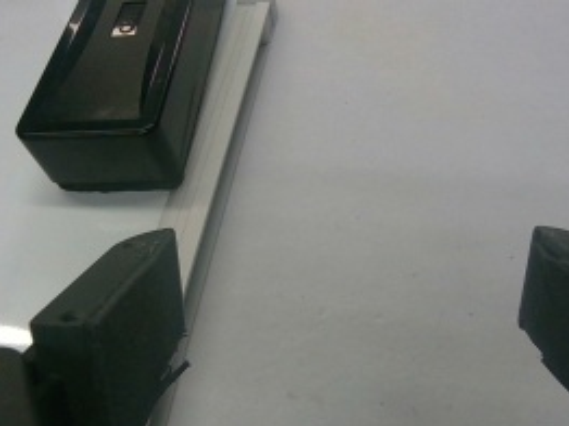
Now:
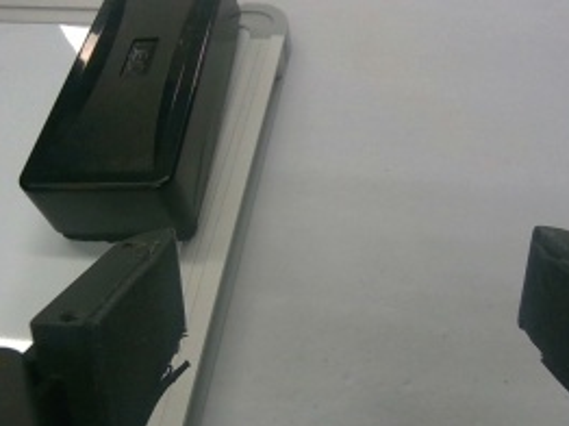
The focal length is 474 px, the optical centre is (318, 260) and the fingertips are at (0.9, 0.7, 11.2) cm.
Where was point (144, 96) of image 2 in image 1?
[132, 53]
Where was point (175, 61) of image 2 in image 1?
[161, 20]
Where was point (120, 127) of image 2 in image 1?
[109, 80]
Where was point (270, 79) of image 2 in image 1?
[255, 43]
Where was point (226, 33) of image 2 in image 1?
[214, 2]
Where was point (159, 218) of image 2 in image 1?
[146, 164]
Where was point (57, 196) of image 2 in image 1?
[51, 144]
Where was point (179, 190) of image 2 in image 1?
[164, 136]
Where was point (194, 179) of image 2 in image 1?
[180, 130]
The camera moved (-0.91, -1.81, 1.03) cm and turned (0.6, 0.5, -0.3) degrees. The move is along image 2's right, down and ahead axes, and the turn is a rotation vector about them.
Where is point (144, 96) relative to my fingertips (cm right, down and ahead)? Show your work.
Same point in image 1: (132, 53)
Lens distortion: small
With the camera's turn undone = (132, 53) rotated by (-0.6, -0.5, 0.3) degrees = (129, 57)
Shift in y = 57 - 96 = -39 px
Pixels from centre = 57 - 260 = -203 px
Depth = (focal length × move down - pixels from centre × move ahead) / shift = (474 × (-1.81) - (-203) × 1.03) / (-39) = (-857.94 - (-209.09)) / (-39) = -648.85 / (-39) = 16.6 cm
Right of the camera = (x - centre x) × depth / focal length = (144 - 318) × 16.6 / 474 = -6.1 cm
Down from the camera = (y - centre y) × depth / focal length = (96 - 260) × 16.6 / 474 = -5.7 cm
From the fingertips = (right, down, depth) - fingertips = (-6.1, -5.7, 16.6) - (0.9, 0.7, 11.2) = (-7.0, -6.4, 5.4) cm
Would closing now pinch that exact spot? no
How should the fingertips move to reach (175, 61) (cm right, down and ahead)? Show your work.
Same point in image 1: (161, 20)
Lens distortion: small
With the camera's turn undone = (161, 20) rotated by (-0.6, -0.5, 0.3) degrees = (158, 25)
Shift in y = 25 - 61 = -36 px
Pixels from centre = 25 - 260 = -235 px
Depth = (focal length × move down - pixels from centre × move ahead) / shift = (474 × (-1.81) - (-235) × 1.03) / (-36) = (-857.94 - (-242.05)) / (-36) = -615.89 / (-36) = 17.1 cm
Right of the camera = (x - centre x) × depth / focal length = (175 - 318) × 17.1 / 474 = -5.2 cm
Down from the camera = (y - centre y) × depth / focal length = (61 - 260) × 17.1 / 474 = -7.2 cm
From the fingertips = (right, down, depth) - fingertips = (-5.2, -7.2, 17.1) - (0.9, 0.7, 11.2) = (-6.1, -7.9, 5.9) cm
Would closing now pinch that exact spot? no
